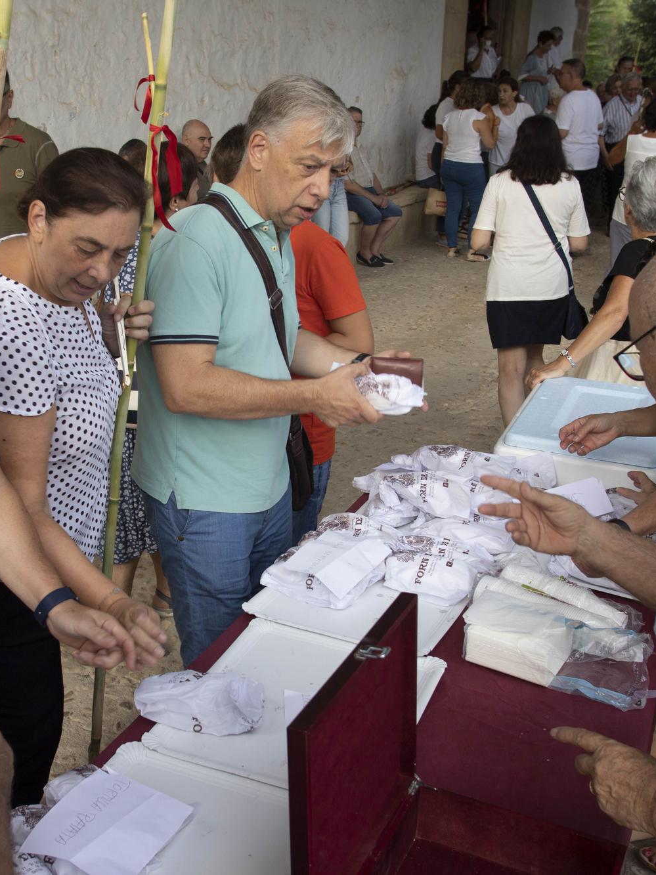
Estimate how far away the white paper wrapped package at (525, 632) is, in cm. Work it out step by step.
Edges: (464, 616), (570, 652)
Actual size ≈ 22.9 cm
Apparent size = √((570 − 464)² + (652 − 616)²) = 112 px
Focal length ≈ 950 px
Depth = focal length × actual size / apparent size = 950 × 22.9 / 112 = 194.2 cm
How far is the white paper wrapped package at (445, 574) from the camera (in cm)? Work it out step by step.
Edges: (392, 549), (490, 571)
Actual size ≈ 24.0 cm
Apparent size = √((490 − 392)² + (571 − 549)²) = 100 px
Depth = focal length × actual size / apparent size = 950 × 24.0 / 100 = 228.0 cm
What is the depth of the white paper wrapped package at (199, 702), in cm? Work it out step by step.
Edges: (134, 697), (264, 707)
Actual size ≈ 24.1 cm
Apparent size = √((264 − 134)² + (707 − 697)²) = 130 px
Depth = focal length × actual size / apparent size = 950 × 24.1 / 130 = 176.1 cm
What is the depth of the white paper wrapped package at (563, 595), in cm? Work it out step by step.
Edges: (504, 567), (627, 617)
Actual size ≈ 29.8 cm
Apparent size = √((627 − 504)² + (617 − 567)²) = 133 px
Depth = focal length × actual size / apparent size = 950 × 29.8 / 133 = 212.9 cm
